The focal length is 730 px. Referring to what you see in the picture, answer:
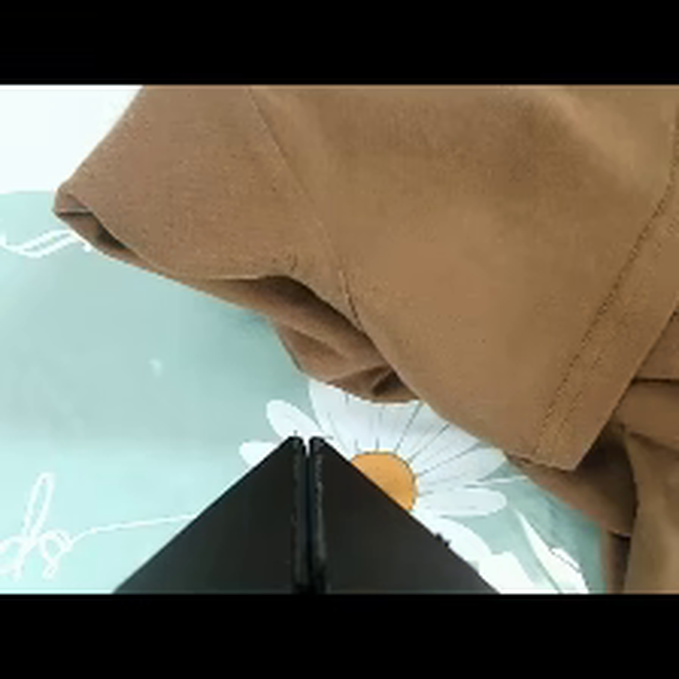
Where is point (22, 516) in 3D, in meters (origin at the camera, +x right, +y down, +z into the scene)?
(-0.112, 0.063, 0.279)

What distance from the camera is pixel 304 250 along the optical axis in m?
0.222

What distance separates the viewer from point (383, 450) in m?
0.301

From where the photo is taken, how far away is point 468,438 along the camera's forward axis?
0.307 metres

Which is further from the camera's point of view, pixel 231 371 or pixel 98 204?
pixel 231 371

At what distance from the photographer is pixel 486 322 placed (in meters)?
0.246

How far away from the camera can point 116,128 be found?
0.209 metres

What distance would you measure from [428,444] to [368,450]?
26mm

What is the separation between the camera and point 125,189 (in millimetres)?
204

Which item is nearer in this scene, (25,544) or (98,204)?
(98,204)

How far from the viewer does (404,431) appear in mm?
300

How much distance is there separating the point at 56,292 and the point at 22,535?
0.312ft

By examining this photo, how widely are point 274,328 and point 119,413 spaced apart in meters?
0.067

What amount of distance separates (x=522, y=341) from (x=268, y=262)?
9.5 centimetres

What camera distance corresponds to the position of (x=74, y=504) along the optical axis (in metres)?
0.282

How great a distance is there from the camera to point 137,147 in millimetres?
206

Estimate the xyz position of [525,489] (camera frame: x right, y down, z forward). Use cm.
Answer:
(9.1, 6.0, 31.7)

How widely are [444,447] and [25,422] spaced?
166mm

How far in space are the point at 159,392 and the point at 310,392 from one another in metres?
0.059

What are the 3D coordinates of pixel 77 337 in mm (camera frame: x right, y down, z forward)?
(-88, -5, 269)
